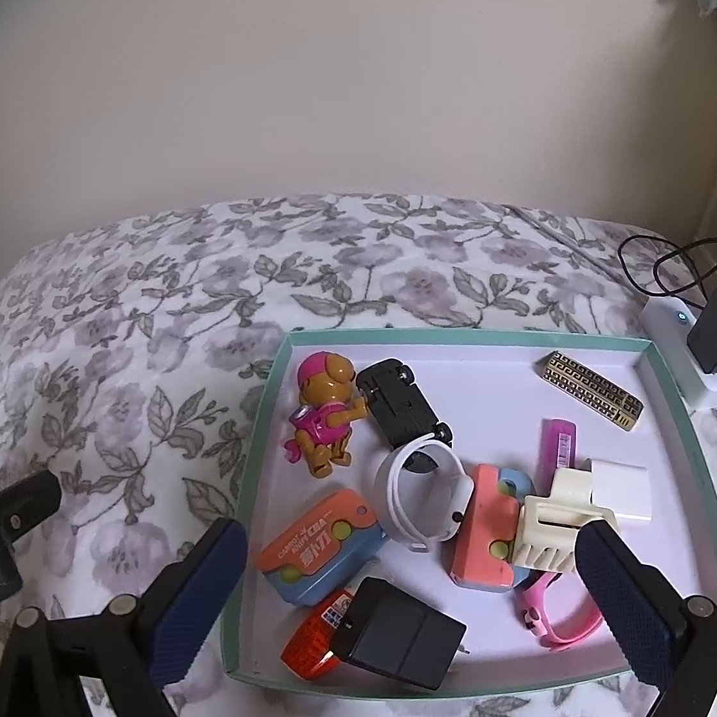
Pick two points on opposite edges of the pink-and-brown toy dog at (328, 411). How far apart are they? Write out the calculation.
Actual span ≈ 7.8 cm
Endpoints: (317, 477), (339, 355)
Apparent span = sqrt((339 - 317)^2 + (477 - 355)^2) = 124 px
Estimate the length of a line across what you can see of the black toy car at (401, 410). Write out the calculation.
Actual span ≈ 3.5 cm
Endpoints: (377, 426), (424, 397)
Apparent span = sqrt((424 - 377)^2 + (426 - 397)^2) = 55 px
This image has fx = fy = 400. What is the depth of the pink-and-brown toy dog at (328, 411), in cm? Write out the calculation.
Depth = focal length * actual span / apparent span = 400 * 7.8 / 124 = 25.2 cm
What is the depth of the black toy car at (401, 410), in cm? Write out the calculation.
Depth = focal length * actual span / apparent span = 400 * 3.5 / 55 = 25.5 cm
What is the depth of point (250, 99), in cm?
39.2
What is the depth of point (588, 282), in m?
0.367
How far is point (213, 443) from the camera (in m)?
0.259
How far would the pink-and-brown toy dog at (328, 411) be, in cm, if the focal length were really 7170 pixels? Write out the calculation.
Depth = focal length * actual span / apparent span = 7170 * 7.8 / 124 = 451.0 cm
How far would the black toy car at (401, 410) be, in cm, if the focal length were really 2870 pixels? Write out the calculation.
Depth = focal length * actual span / apparent span = 2870 * 3.5 / 55 = 182.6 cm
